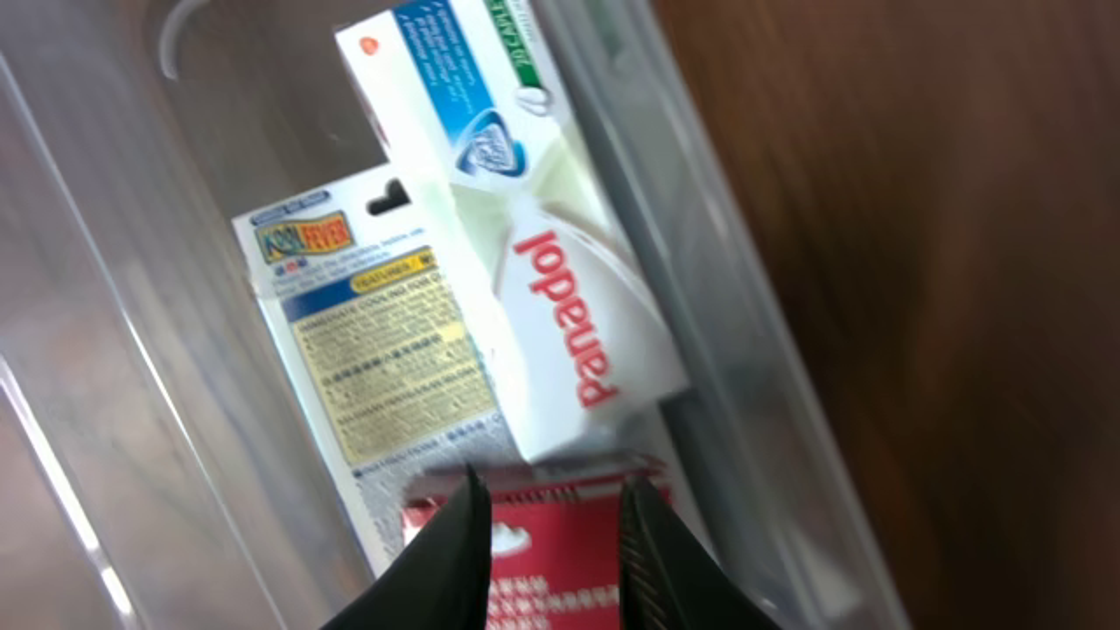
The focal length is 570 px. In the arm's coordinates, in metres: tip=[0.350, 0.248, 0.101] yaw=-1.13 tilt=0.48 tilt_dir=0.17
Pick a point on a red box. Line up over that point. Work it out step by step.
Red box: at (545, 560)
Spot straight below the gripper: (527, 456)
Error right in the picture ≈ 0.004 m
Error up in the picture ≈ -0.025 m
Picture right, in the arm's axes = (cos(yaw), sin(yaw)) = (cos(-1.13), sin(-1.13)) = (0.427, -0.904)
Picture up, in the arm's axes = (-sin(yaw), cos(yaw)) = (0.904, 0.427)
Move = error right * picture right + error up * picture up = 0.004 * (0.427, -0.904) + (-0.025) * (0.904, 0.427) = (-0.021, -0.014) m
New position = tip + move = (0.350, 0.248) + (-0.021, -0.014) = (0.329, 0.234) m
Distance to move = sqrt((-0.021)^2 + (-0.014)^2) = 0.025 m
Lined up to begin with (within 0.02 m)? 0.025 >= 0.02, so no
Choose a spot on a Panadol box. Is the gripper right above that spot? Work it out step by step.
Panadol box: at (545, 298)
Spot straight below the gripper: (527, 456)
Error right in the picture ≈ 0.004 m
Error up in the picture ≈ 0.040 m
Picture right, in the arm's axes = (cos(yaw), sin(yaw)) = (cos(-1.13), sin(-1.13)) = (0.427, -0.904)
Picture up, in the arm's axes = (-sin(yaw), cos(yaw)) = (0.904, 0.427)
Move = error right * picture right + error up * picture up = 0.004 * (0.427, -0.904) + 0.040 * (0.904, 0.427) = (0.038, 0.013) m
New position = tip + move = (0.350, 0.248) + (0.038, 0.013) = (0.388, 0.261) m
Distance to move = sqrt(0.038^2 + 0.013^2) = 0.040 m
Lined up (within 0.02 m)? 0.040 >= 0.02, so no
